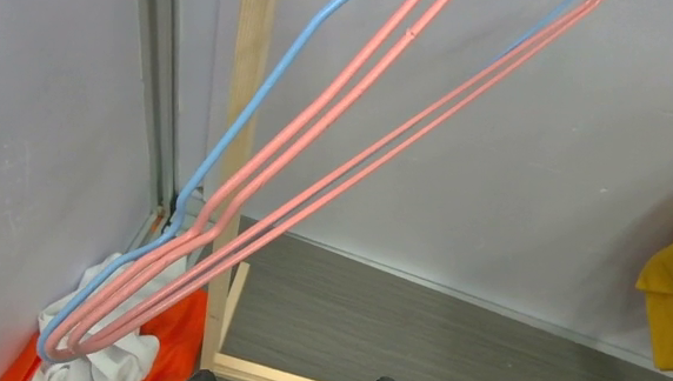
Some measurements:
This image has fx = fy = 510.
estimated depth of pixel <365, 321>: 59.4 cm.
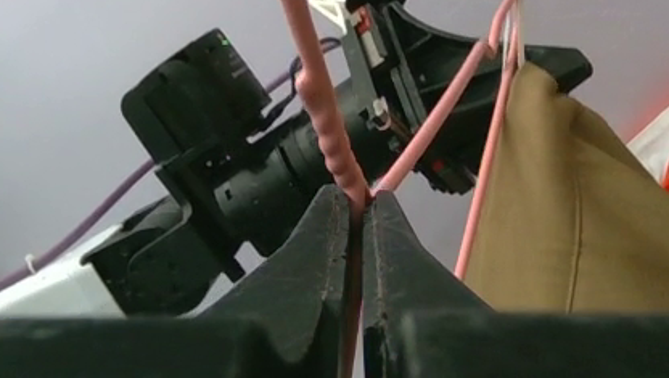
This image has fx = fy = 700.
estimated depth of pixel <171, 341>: 3.5 cm.
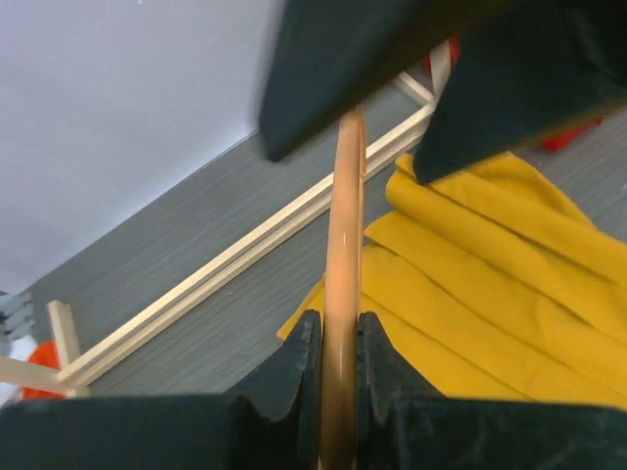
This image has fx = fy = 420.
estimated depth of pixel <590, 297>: 37.4 cm.
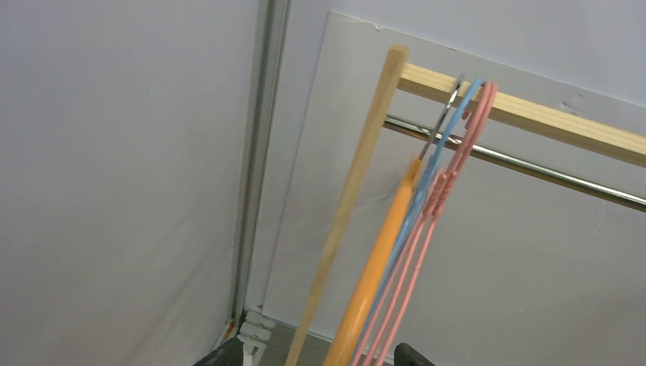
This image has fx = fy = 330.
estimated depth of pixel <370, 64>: 42.0 cm.
